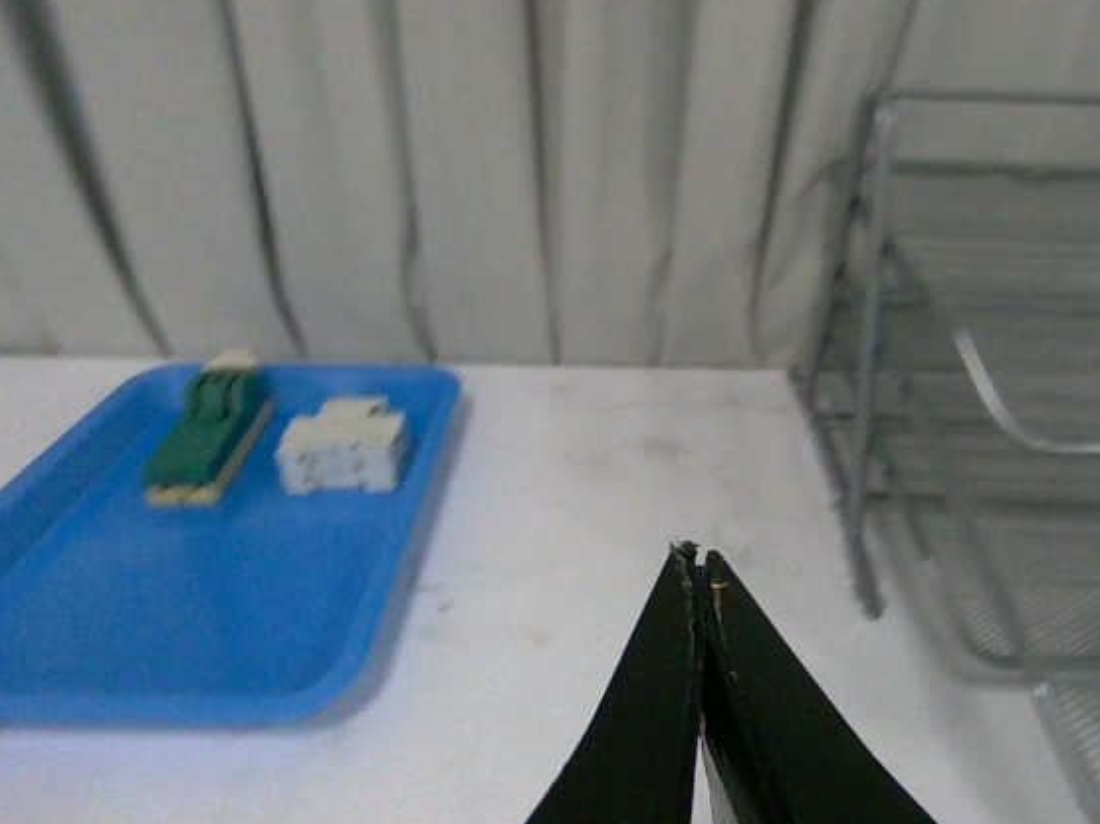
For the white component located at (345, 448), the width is 0.08 meters.
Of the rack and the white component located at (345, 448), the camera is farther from the white component.
